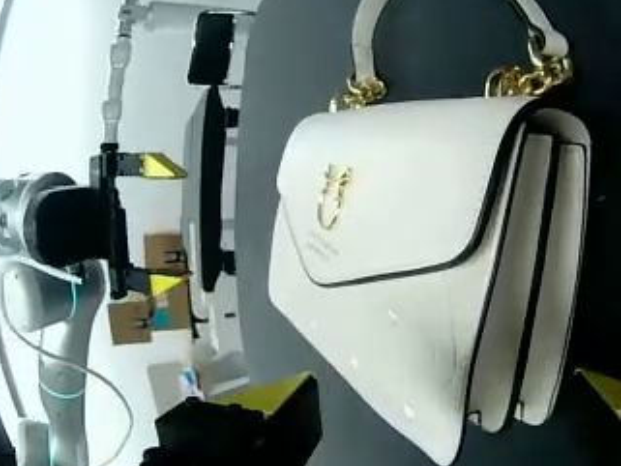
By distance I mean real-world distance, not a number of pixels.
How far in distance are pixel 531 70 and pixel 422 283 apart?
10.1 cm

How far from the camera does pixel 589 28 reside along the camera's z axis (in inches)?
4.62

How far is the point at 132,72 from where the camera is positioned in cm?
256.6

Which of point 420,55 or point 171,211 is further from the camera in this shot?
point 171,211

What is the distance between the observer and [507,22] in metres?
0.158

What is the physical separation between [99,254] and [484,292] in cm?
37.7

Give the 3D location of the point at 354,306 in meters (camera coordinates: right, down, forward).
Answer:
(0.018, 0.031, 0.174)

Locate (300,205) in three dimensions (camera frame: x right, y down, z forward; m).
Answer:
(-0.006, -0.015, 0.227)

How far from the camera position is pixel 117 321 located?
2360 mm

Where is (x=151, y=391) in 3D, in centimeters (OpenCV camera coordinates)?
(-131.2, 118.3, 286.4)

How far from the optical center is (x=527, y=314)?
120mm

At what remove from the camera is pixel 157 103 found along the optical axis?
2.683m

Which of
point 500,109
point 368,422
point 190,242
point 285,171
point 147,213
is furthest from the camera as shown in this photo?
point 147,213

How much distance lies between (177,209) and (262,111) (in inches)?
93.77

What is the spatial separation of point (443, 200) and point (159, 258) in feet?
8.527

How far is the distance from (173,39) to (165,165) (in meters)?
2.830

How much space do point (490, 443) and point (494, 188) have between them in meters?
0.148

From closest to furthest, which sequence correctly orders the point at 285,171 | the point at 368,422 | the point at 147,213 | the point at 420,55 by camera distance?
the point at 420,55 < the point at 285,171 < the point at 368,422 < the point at 147,213

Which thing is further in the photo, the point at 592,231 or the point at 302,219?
the point at 302,219

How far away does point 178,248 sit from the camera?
2561 millimetres

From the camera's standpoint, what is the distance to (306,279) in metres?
0.226

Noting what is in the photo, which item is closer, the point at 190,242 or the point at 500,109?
the point at 500,109

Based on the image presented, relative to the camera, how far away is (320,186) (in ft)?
0.679
